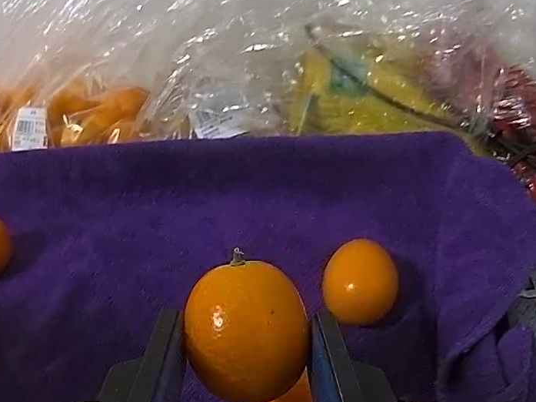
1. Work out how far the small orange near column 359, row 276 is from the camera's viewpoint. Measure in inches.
Roughly 7.3in.
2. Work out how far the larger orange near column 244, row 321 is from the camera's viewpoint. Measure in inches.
Roughly 4.1in.
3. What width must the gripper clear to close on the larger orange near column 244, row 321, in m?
Roughly 0.031m.
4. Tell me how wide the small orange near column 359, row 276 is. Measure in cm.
Roughly 3.1cm.
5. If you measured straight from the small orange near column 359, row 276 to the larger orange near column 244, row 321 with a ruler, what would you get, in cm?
Roughly 9.3cm.
